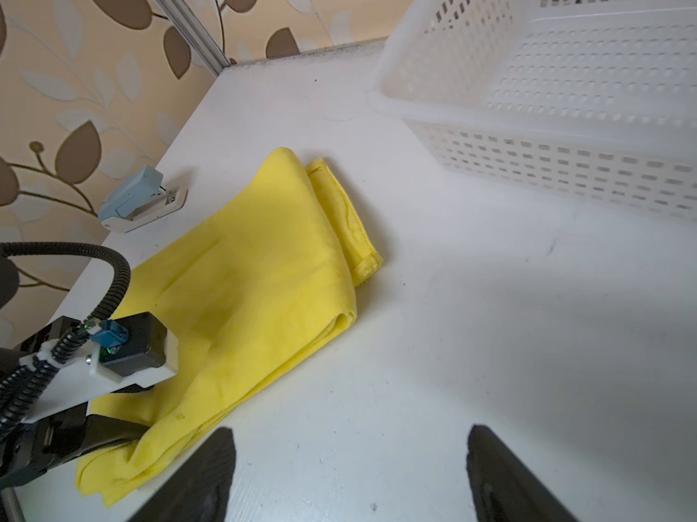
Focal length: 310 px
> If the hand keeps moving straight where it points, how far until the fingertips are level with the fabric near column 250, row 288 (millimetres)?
237
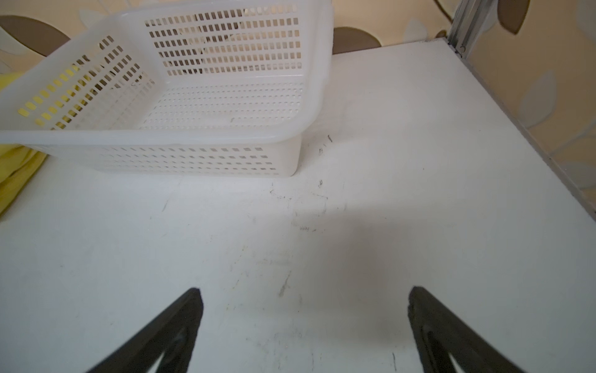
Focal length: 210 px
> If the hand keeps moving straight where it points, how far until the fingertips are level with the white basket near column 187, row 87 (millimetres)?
371
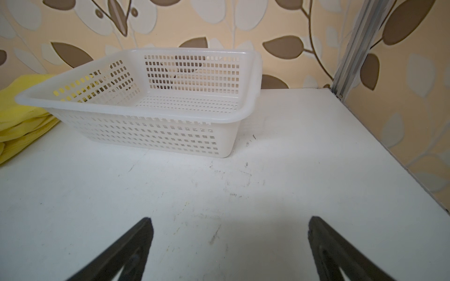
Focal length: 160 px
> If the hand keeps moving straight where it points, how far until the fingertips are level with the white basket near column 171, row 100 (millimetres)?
361
